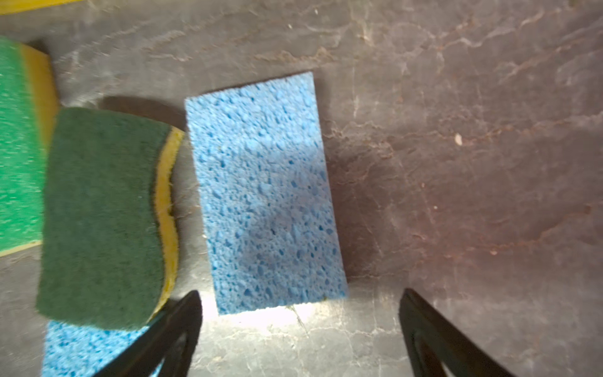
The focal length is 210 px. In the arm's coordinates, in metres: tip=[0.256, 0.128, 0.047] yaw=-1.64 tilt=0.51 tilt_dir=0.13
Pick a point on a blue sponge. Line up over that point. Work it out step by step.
Blue sponge: pixel (254, 127)
Where the gripper would land: (299, 282)
Offset right in the picture ≈ -0.026 m
Offset up in the picture ≈ 0.080 m
Picture right, in the arm's axes = (cos(yaw), sin(yaw)) = (cos(-1.64), sin(-1.64)) = (-0.069, -0.998)
Picture up, in the arm's axes = (-sin(yaw), cos(yaw)) = (0.998, -0.069)
Move = offset right × picture right + offset up × picture up = -0.026 × (-0.069, -0.998) + 0.080 × (0.998, -0.069) = (0.082, 0.020) m
New position = tip + move = (0.256, 0.128) + (0.082, 0.020) = (0.338, 0.148) m
Length of the move = √(0.082² + 0.020²) = 0.084 m
Lined up to begin with (within 0.02 m)? 0.084 ≥ 0.02, so no
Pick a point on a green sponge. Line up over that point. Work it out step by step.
Green sponge: pixel (110, 248)
Where the gripper would land: (299, 282)
Offset right in the picture ≈ -0.103 m
Offset up in the picture ≈ 0.019 m
Picture right, in the arm's axes = (cos(yaw), sin(yaw)) = (cos(-1.64), sin(-1.64)) = (-0.069, -0.998)
Picture up, in the arm's axes = (-sin(yaw), cos(yaw)) = (0.998, -0.069)
Move = offset right × picture right + offset up × picture up = -0.103 × (-0.069, -0.998) + 0.019 × (0.998, -0.069) = (0.026, 0.101) m
New position = tip + move = (0.256, 0.128) + (0.026, 0.101) = (0.282, 0.229) m
Length of the move = √(0.026² + 0.101²) = 0.104 m
Lined up to begin with (within 0.02 m)? 0.104 ≥ 0.02, so no
